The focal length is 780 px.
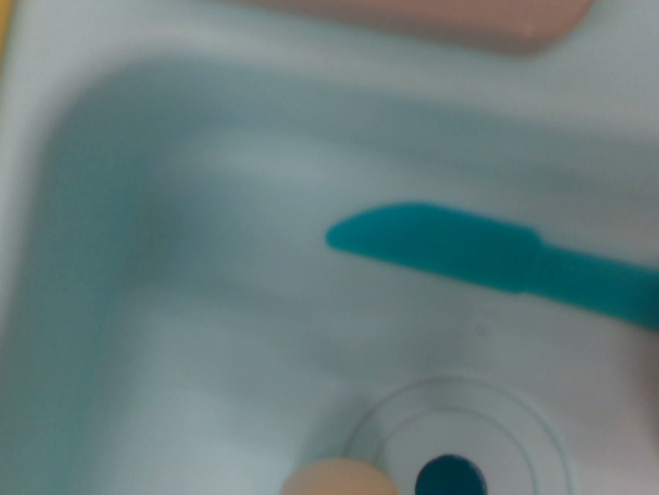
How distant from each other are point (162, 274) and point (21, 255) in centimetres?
6.2

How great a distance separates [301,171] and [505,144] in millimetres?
60

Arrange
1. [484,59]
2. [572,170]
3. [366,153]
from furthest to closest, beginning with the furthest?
[366,153]
[572,170]
[484,59]

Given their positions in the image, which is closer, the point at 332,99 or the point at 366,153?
the point at 332,99

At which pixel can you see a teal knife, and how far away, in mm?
[448,250], 204 mm

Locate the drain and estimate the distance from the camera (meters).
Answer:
(450, 487), 0.204 meters

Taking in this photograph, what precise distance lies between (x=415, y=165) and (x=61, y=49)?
0.290ft

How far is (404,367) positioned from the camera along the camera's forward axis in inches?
8.04

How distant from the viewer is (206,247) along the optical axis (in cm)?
20.5

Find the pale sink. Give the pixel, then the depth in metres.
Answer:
[153,367], 0.204 metres

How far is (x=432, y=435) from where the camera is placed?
0.204 metres

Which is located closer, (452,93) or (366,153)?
(452,93)

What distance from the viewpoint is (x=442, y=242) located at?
0.668 feet

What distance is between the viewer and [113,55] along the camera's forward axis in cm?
14.3

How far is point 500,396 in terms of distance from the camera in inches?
8.02

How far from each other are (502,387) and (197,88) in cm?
10.8

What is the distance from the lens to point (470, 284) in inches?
8.03

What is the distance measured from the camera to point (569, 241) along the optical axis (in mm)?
203

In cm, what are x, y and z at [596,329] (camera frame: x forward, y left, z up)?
(20.3, -6.8, -2.1)

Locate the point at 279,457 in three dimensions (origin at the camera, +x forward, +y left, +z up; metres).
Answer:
(0.204, 0.013, -0.055)
